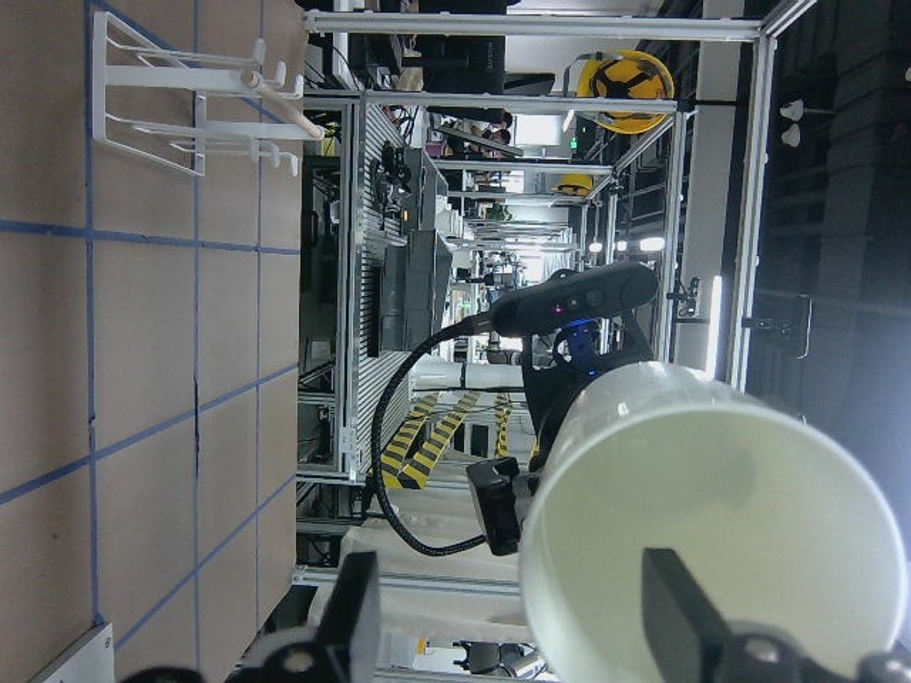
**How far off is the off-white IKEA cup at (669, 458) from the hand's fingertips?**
About 11.5 cm

